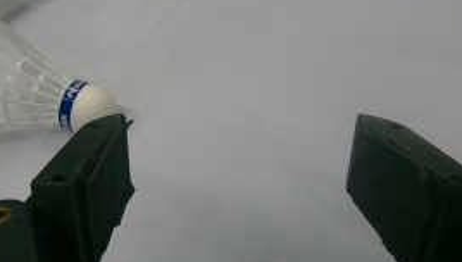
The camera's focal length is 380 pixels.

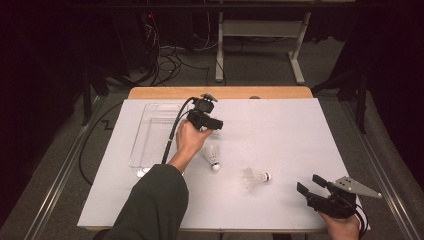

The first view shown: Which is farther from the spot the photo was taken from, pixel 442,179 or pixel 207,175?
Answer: pixel 207,175
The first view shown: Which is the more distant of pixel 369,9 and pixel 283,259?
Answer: pixel 369,9
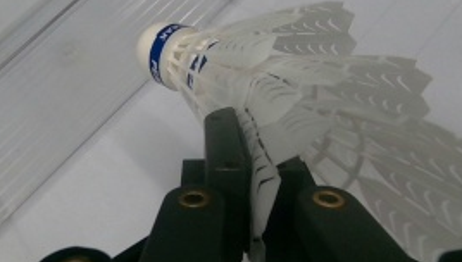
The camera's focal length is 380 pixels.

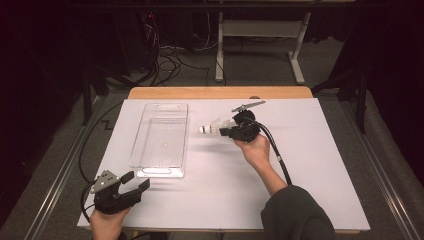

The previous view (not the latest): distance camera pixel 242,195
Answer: 8.2 centimetres
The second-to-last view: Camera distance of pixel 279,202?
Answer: 8.2 centimetres
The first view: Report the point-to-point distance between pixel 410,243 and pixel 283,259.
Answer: 5.8 centimetres
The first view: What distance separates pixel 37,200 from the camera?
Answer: 6.7 centimetres
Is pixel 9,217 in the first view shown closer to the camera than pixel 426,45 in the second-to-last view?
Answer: yes
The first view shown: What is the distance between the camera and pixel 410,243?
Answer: 8.0 centimetres
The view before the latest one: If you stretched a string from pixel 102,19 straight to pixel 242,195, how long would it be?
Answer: 23.7 centimetres
